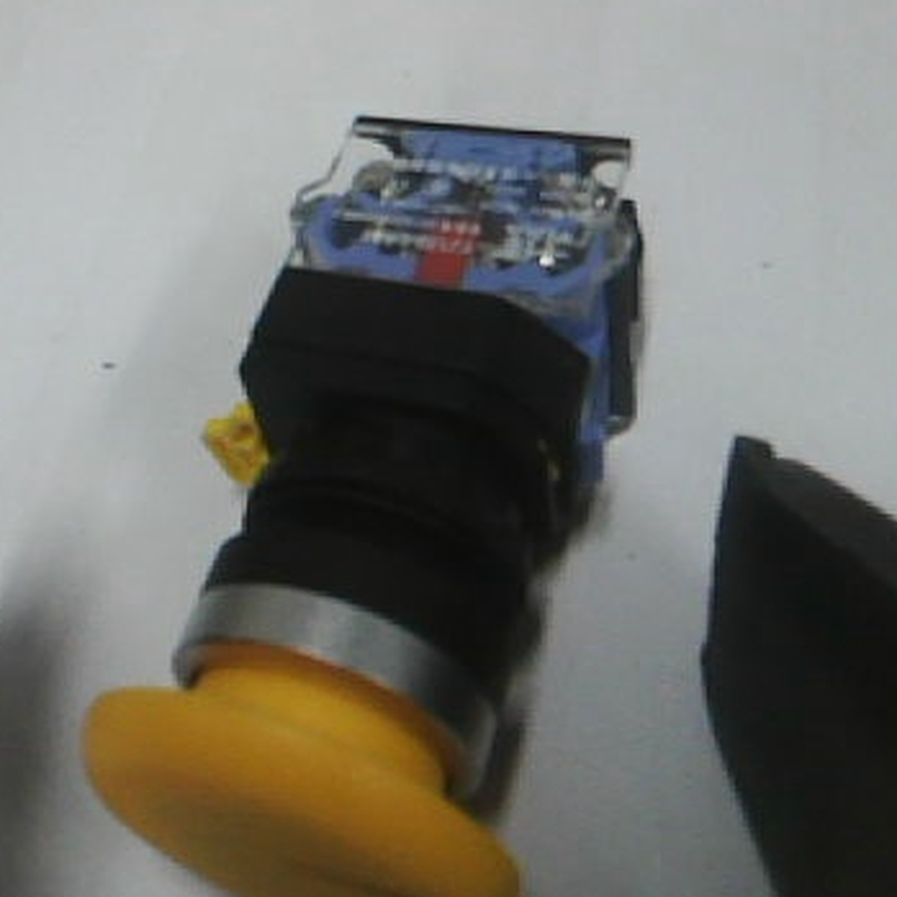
Operator: If the end effector should aim straight at the button at (x=389, y=548), what in-plane move is needed in millimetres? Number only. Count right and up as positive.
Robot: (+7, +12)
